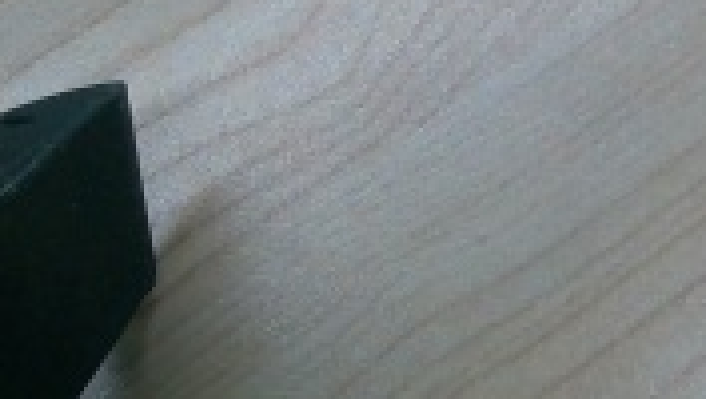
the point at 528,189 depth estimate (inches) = 5
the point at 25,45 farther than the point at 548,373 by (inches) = 1
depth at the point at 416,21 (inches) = 5
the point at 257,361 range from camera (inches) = 5
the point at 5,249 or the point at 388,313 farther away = point at 388,313
